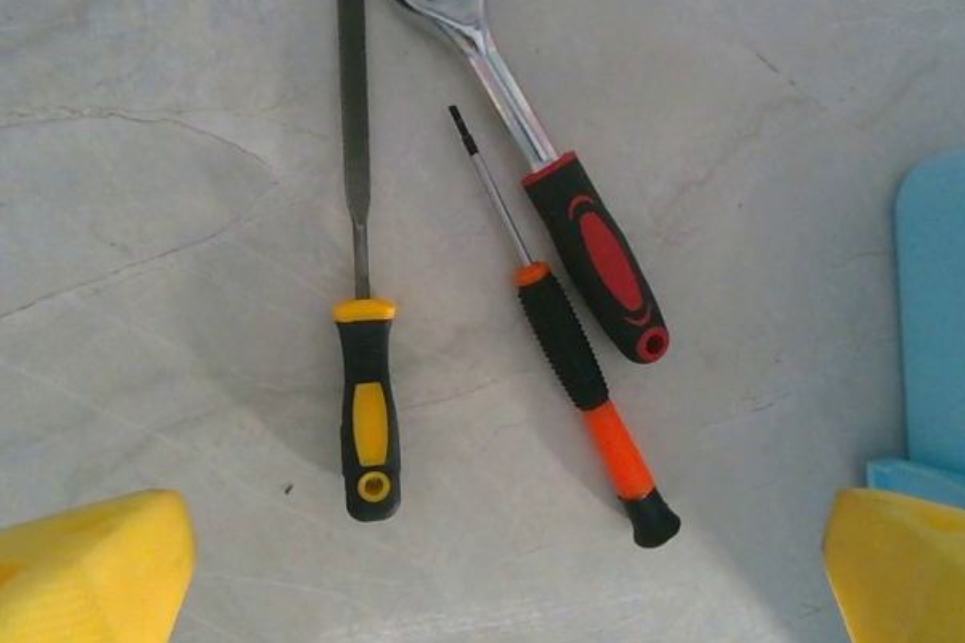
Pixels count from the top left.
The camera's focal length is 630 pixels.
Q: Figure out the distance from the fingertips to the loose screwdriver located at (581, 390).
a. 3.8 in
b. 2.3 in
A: a
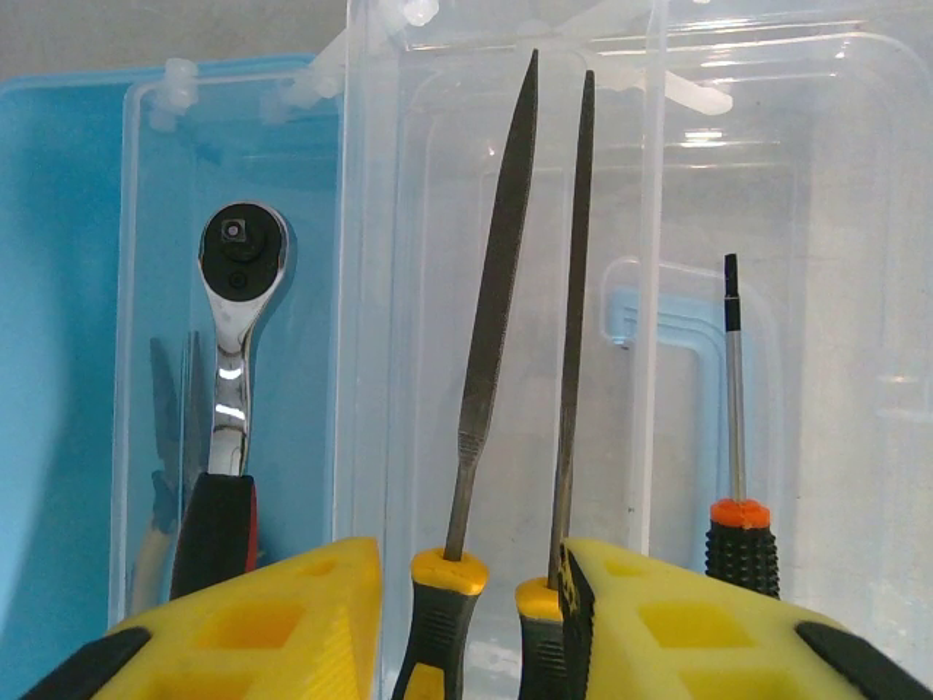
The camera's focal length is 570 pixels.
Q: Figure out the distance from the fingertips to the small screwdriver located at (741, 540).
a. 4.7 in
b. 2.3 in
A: b
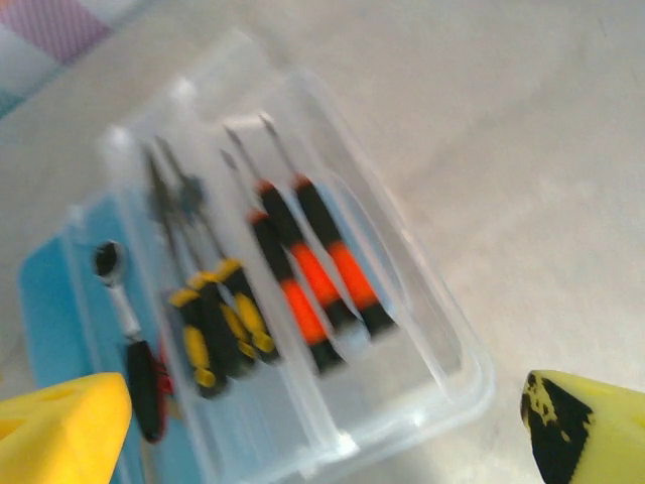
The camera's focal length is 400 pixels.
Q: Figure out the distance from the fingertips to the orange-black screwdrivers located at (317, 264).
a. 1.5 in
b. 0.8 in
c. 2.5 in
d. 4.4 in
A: d
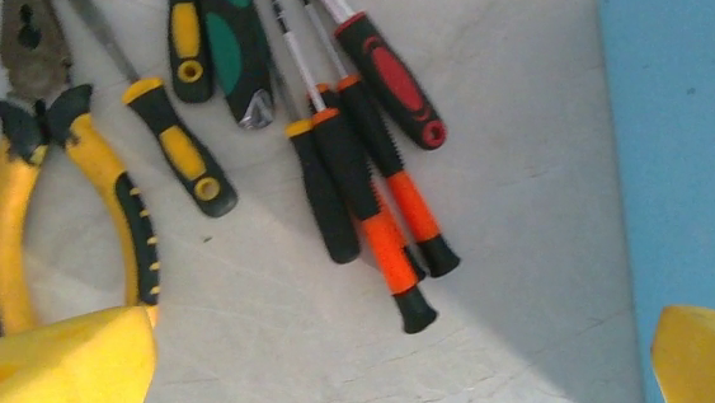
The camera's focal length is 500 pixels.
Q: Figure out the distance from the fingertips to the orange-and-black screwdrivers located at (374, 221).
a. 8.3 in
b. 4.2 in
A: b
